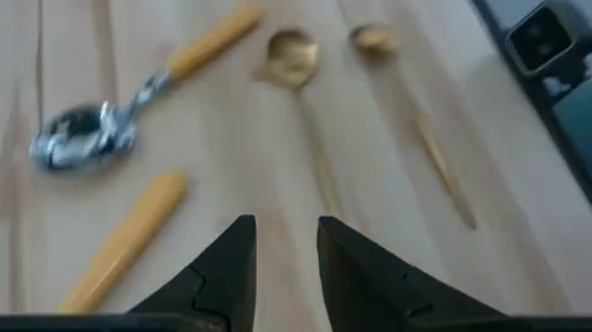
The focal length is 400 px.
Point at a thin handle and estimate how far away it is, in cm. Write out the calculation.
Position in the image: (423, 123)
Opposite edges: (417, 115), (474, 229)
Size in the image = sqrt((474 - 417)**2 + (229 - 115)**2) = 127 px
Real size ~ 8.8 cm
Depth = focal length * real size / size in the image = 400 * 8.8 / 127 = 27.7 cm
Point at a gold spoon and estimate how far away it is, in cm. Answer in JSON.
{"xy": [293, 48], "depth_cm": 27.8}
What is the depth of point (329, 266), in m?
0.09
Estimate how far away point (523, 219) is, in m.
0.27
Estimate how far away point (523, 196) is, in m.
0.28
